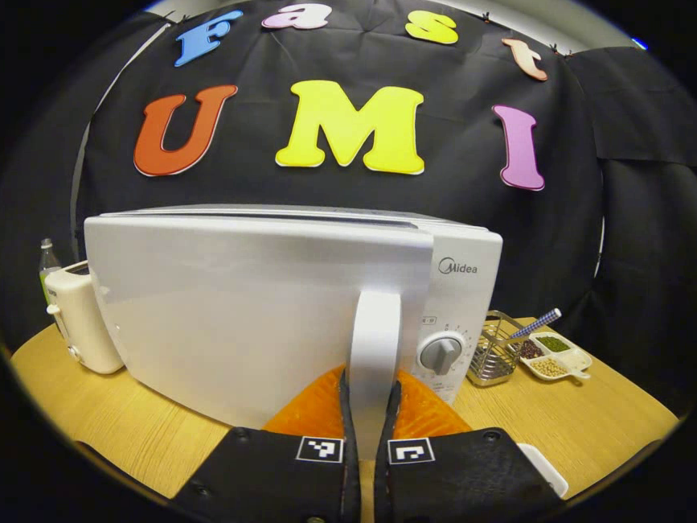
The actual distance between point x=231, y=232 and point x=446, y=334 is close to 0.19m.
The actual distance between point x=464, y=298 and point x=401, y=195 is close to 0.44m.
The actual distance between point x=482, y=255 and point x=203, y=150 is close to 0.65m.
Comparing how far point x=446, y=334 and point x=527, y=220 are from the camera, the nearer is point x=446, y=334.
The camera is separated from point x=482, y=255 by 0.19m.
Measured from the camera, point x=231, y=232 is 0.13m away.
